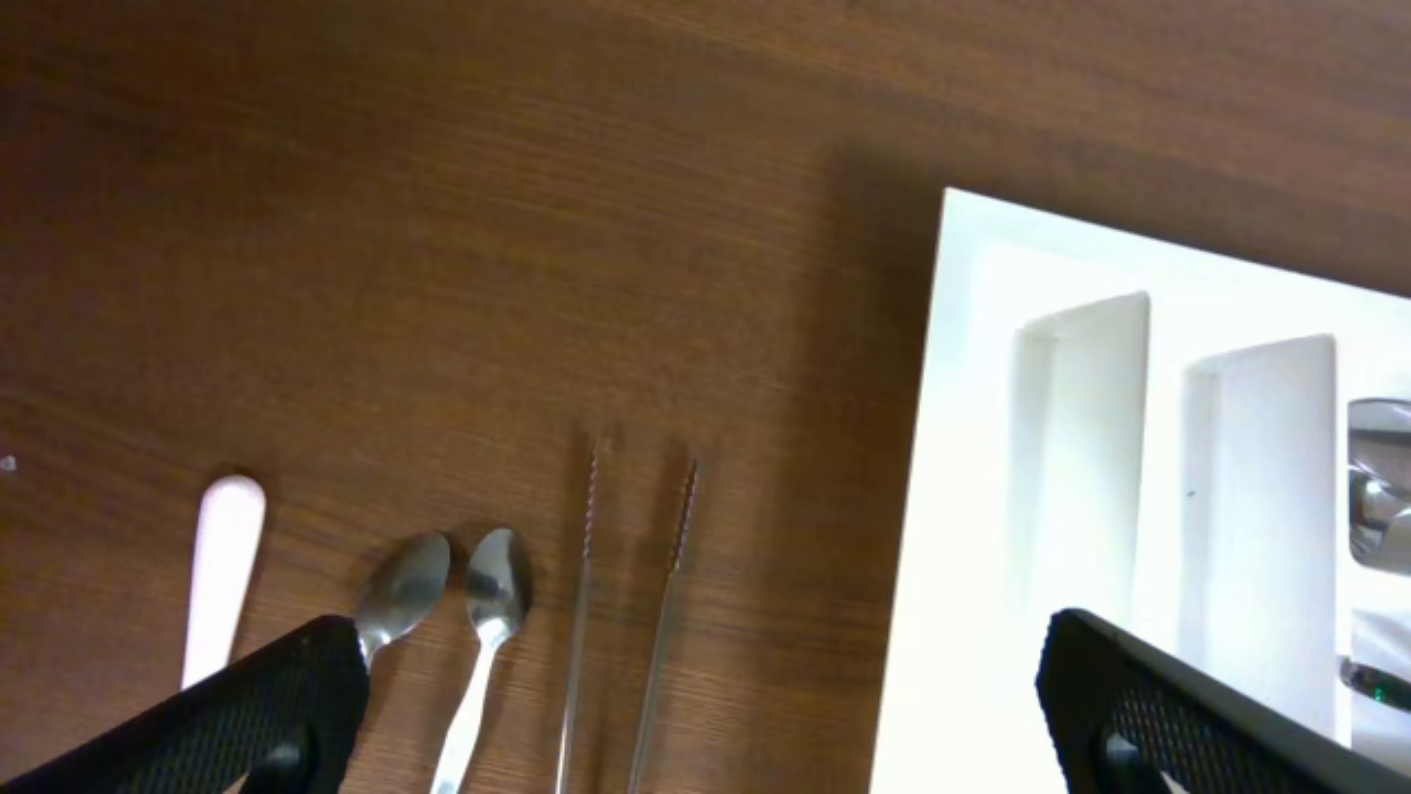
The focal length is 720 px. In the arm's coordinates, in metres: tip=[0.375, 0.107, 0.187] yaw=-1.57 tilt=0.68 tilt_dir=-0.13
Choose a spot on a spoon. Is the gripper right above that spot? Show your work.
Spoon: at (404, 587)
Going straight down, the gripper lands at: (651, 589)
Error right in the image: about -0.093 m
Error up in the image: about 0.000 m
Image right, in the arm's axes = (cos(yaw), sin(yaw)) = (cos(-1.57), sin(-1.57)) = (0.001, -1.000)
Image up, in the arm's axes = (-sin(yaw), cos(yaw)) = (1.000, 0.001)
Move = error right * image right + error up * image up = -0.093 * (0.001, -1.000) + 0.000 * (1.000, 0.001) = (0.000, 0.093) m
New position = tip + move = (0.375, 0.107) + (0.000, 0.093) = (0.375, 0.200) m
Length of the move = sqrt(0.000^2 + 0.093^2) = 0.093 m
Lined up (within 0.02 m)? 0.093 >= 0.02, so no
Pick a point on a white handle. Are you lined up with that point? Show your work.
White handle: at (232, 503)
Going straight down, the gripper lands at: (651, 589)
Error right in the image: about -0.161 m
Error up in the image: about 0.030 m
Image right, in the arm's axes = (cos(yaw), sin(yaw)) = (cos(-1.57), sin(-1.57)) = (0.001, -1.000)
Image up, in the arm's axes = (-sin(yaw), cos(yaw)) = (1.000, 0.001)
Move = error right * image right + error up * image up = -0.161 * (0.001, -1.000) + 0.030 * (1.000, 0.001) = (0.030, 0.161) m
New position = tip + move = (0.375, 0.107) + (0.030, 0.161) = (0.405, 0.268) m
Length of the move = sqrt(0.030^2 + 0.161^2) = 0.164 m
Lined up (within 0.02 m)? 0.164 >= 0.02, so no
